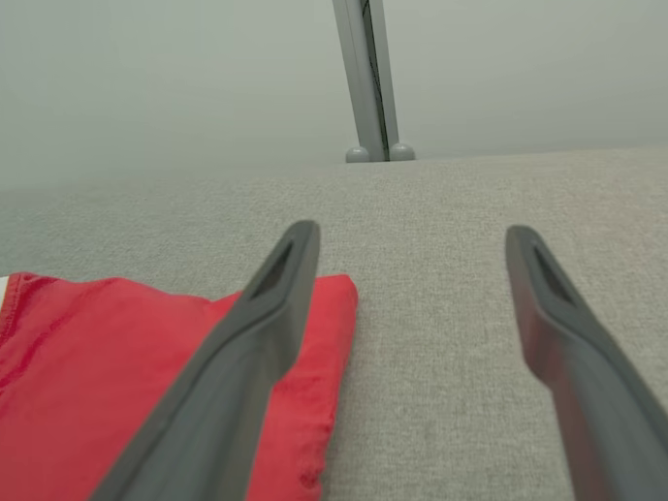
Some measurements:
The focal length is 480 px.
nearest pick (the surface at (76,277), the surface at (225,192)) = the surface at (76,277)
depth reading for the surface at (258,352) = 8.0 centimeters
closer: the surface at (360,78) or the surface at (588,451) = the surface at (588,451)
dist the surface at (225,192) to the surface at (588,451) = 41.1 centimeters
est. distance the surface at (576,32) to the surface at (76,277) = 60.3 centimeters
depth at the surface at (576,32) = 55.0 centimeters
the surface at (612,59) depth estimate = 55.8 centimeters
